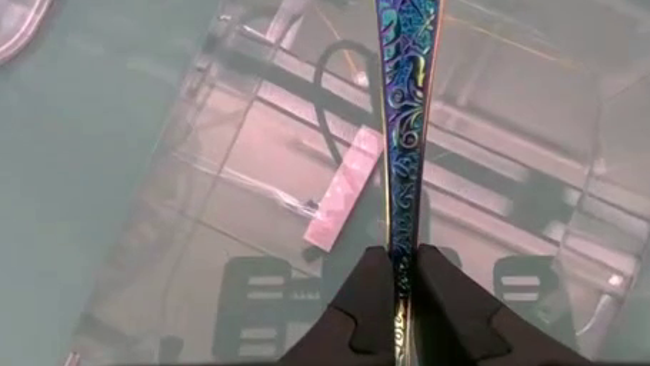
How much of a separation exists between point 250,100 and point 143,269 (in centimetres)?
6.4

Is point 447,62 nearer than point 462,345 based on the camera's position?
No

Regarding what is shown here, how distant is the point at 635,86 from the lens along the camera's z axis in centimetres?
14.0

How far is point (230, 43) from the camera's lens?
156mm

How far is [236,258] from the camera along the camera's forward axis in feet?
0.483

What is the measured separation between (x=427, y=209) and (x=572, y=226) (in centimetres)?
4.4

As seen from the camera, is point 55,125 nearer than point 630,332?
No

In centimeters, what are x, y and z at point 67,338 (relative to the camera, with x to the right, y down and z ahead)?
(-8.2, 5.0, 15.0)

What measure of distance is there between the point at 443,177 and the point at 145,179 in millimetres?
95

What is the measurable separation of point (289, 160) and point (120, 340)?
78 mm

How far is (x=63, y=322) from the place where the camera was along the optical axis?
151 millimetres

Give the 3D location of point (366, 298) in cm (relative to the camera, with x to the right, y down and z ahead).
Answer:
(0.7, 2.0, 8.0)

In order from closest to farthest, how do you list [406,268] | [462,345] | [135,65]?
[462,345] → [406,268] → [135,65]

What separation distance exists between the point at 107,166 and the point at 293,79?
2.63 inches

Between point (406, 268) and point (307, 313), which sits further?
point (307, 313)

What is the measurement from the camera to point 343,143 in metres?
0.148

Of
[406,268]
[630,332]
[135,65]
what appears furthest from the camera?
[135,65]

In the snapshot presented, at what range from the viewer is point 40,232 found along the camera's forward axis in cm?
15.6

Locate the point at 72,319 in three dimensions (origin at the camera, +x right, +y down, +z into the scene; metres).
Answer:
(-0.081, 0.044, 0.151)

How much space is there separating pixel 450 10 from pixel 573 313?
0.334ft

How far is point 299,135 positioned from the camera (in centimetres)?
15.0

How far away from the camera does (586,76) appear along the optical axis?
0.466 ft

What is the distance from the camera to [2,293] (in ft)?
0.507
